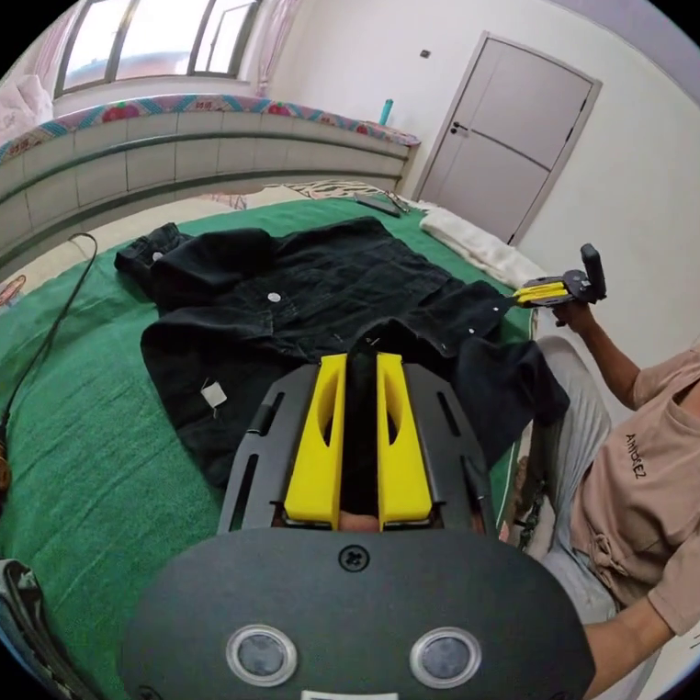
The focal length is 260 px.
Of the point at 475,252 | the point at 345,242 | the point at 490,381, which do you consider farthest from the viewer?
the point at 475,252

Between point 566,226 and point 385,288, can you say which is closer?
point 385,288

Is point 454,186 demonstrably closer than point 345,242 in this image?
No

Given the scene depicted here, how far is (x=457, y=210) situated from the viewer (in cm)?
241.2

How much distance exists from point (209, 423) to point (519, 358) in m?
0.525

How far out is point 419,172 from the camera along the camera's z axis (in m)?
2.424

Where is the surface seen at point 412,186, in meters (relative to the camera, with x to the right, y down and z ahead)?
(0.688, -1.870, 2.551)

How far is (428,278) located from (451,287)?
6.8cm

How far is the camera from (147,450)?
219 millimetres

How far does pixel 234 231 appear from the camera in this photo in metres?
0.420

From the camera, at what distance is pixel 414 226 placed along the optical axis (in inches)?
37.79

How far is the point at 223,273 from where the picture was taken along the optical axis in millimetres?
403

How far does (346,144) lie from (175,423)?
2249 millimetres

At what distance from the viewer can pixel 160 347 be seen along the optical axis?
0.885 feet

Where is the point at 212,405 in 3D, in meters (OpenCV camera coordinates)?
(-0.157, 0.062, 0.268)

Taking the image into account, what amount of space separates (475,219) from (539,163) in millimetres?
914

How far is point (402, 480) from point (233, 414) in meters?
0.255

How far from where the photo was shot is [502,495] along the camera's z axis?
0.279 m

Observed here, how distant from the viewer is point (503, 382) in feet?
1.376

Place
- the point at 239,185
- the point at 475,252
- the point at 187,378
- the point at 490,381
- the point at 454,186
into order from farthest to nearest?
the point at 454,186 > the point at 239,185 > the point at 475,252 > the point at 490,381 > the point at 187,378

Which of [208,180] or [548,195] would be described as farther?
[548,195]

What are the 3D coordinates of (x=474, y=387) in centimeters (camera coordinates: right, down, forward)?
(19.6, 5.8, 37.4)

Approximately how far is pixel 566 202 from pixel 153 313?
9.818 ft
